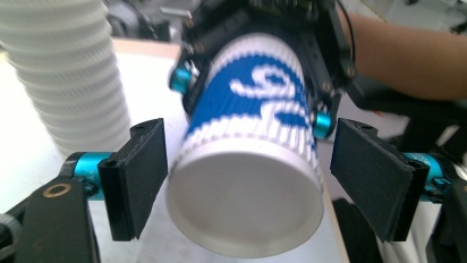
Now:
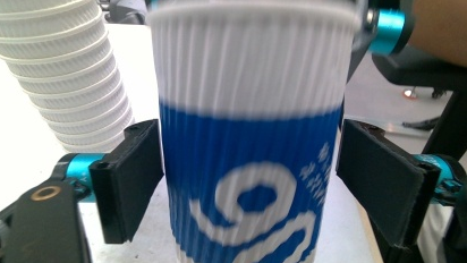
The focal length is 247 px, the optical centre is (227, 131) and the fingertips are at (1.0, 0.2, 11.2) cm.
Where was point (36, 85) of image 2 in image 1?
[42, 92]
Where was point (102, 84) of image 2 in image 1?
[103, 95]
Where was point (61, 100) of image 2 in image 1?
[62, 106]
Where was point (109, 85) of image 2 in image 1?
[110, 97]
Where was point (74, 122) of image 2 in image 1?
[72, 129]
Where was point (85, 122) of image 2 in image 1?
[85, 129]
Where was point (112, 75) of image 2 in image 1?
[114, 89]
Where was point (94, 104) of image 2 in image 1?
[94, 113]
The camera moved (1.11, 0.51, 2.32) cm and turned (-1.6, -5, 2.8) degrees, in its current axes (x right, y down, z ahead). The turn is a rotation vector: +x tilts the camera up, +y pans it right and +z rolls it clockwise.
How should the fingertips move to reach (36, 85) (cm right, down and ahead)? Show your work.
In image 1: (42, 92)
Lens distortion: small
With the camera's turn undone = (42, 92) rotated by (1.6, 5, -2.8) degrees = (71, 95)
Disparity in x = 71 - 36 = 35 px
Pixels from centre = 71 - 227 = -156 px
Depth = (focal length * move right - pixels from centre * move ahead) / disparity = (247 * 1.11 - (-156) * 2.32) / 35 = (274.17 - (-361.92)) / 35 = 636.09 / 35 = 18.2 cm
Right of the camera ~ -14.3 cm
Down from the camera ~ -3.4 cm
From the fingertips = (right, down, depth) - fingertips = (-14.3, -3.4, 18.2) - (1.0, 0.2, 11.2) = (-15.3, -3.6, 7.0) cm
Is that point where the fingertips would close? no
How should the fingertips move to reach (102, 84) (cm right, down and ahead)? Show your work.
In image 1: (103, 95)
Lens distortion: small
With the camera's turn undone = (103, 95) rotated by (1.6, 5, -2.8) degrees = (127, 95)
Disparity in x = 127 - 102 = 25 px
Pixels from centre = 127 - 227 = -100 px
Depth = (focal length * move right - pixels from centre * move ahead) / disparity = (247 * 1.11 - (-100) * 2.32) / 25 = (274.17 - (-232)) / 25 = 506.17 / 25 = 20.2 cm
Right of the camera = (x - centre x) * depth / focal length = (102 - 227) * 20.2 / 247 = -10.2 cm
Down from the camera = (y - centre y) * depth / focal length = (84 - 131) * 20.2 / 247 = -3.8 cm
From the fingertips = (right, down, depth) - fingertips = (-10.2, -3.8, 20.2) - (1.0, 0.2, 11.2) = (-11.2, -4.0, 9.0) cm
Is that point where the fingertips would close? no
